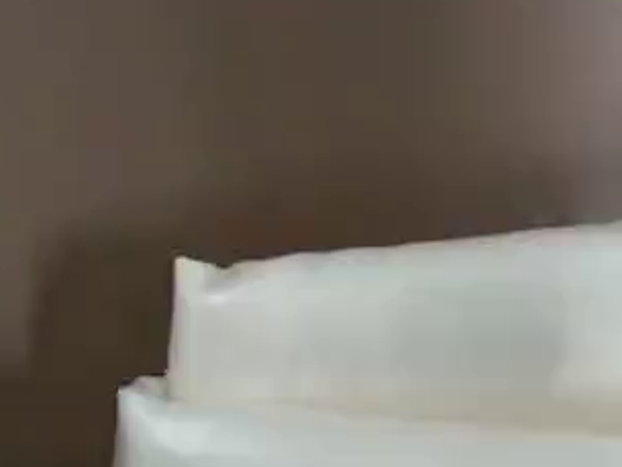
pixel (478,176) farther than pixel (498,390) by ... 32mm
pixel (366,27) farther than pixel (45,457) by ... 27mm
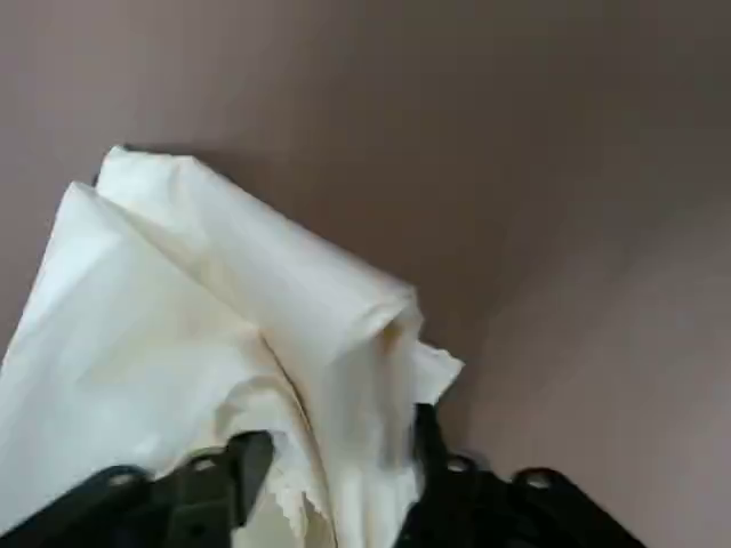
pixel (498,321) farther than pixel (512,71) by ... 30mm
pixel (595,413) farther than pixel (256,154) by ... 35mm
